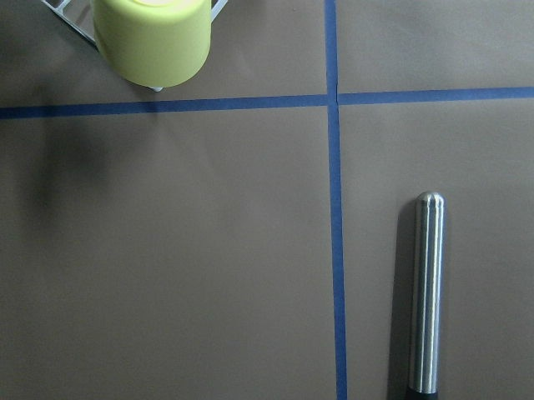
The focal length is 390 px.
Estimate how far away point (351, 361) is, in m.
0.354
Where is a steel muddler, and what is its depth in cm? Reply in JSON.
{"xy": [427, 292], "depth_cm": 33.8}
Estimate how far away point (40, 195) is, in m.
0.344
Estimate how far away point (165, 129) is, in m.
0.341
